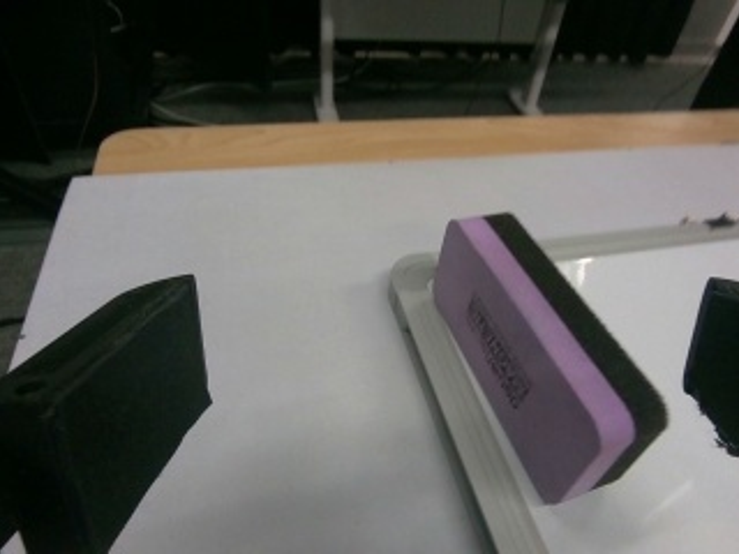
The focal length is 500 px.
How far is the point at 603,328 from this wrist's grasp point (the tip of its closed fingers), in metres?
0.083

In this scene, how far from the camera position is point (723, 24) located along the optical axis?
7.667 feet

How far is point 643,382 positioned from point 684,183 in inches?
10.70

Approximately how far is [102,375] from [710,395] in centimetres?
9.5

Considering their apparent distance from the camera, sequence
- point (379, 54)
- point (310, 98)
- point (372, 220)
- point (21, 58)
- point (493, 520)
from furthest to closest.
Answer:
1. point (379, 54)
2. point (310, 98)
3. point (21, 58)
4. point (372, 220)
5. point (493, 520)

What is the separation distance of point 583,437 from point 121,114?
4.602 feet

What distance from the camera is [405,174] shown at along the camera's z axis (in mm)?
339

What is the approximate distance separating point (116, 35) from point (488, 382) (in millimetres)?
1619

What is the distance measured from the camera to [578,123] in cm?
45.9

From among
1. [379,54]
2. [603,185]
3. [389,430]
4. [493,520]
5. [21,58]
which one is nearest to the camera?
[493,520]

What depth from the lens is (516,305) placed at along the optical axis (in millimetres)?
174

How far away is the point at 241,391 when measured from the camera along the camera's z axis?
211 mm

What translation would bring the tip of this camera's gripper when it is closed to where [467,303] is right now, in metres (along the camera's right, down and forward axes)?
(0.025, 0.003, 0.094)

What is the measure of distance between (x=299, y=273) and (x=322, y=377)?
0.066 metres

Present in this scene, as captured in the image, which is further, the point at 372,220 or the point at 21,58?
the point at 21,58

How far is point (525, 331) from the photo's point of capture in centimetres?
17.0

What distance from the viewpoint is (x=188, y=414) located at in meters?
0.087

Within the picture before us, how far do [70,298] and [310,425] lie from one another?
0.133 meters

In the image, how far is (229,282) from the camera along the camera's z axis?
256 millimetres

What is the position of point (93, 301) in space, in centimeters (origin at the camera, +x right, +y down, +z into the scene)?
(-12.9, 1.1, 24.2)

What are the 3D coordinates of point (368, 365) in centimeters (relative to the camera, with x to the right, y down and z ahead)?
(0.0, 3.9, 22.3)

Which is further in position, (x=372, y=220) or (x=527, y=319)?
(x=372, y=220)

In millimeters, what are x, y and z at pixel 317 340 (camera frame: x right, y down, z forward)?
(-24, 29, 232)

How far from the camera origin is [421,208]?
0.312 metres

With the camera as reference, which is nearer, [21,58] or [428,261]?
[428,261]

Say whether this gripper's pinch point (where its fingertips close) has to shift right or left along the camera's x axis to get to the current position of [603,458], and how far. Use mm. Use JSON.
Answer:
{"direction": "right", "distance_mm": 55}

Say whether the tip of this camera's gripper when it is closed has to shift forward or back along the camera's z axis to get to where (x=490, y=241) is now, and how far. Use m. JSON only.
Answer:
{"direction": "forward", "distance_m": 0.085}
